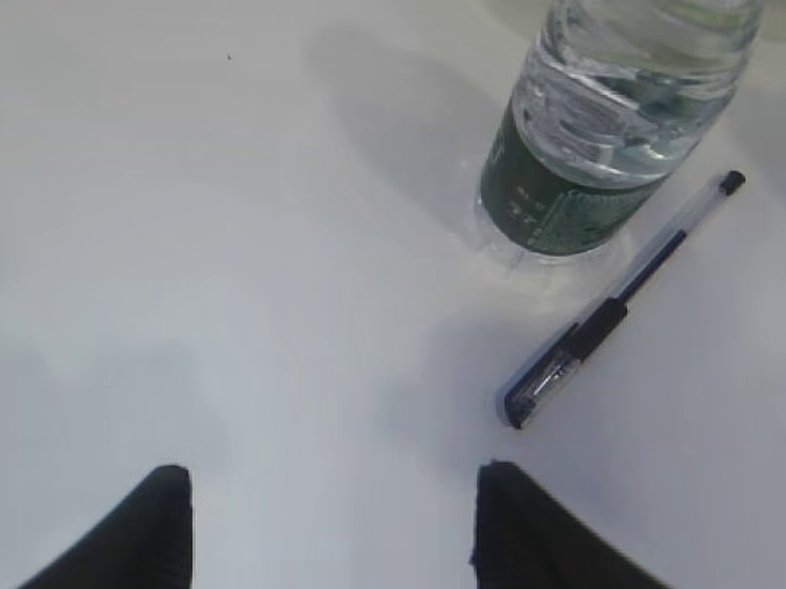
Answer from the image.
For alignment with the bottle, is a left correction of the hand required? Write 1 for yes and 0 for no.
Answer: 0
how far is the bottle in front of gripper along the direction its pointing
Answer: Approx. 4.4 inches.
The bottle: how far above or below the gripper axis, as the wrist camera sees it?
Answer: Nudge it 2.0 inches up.
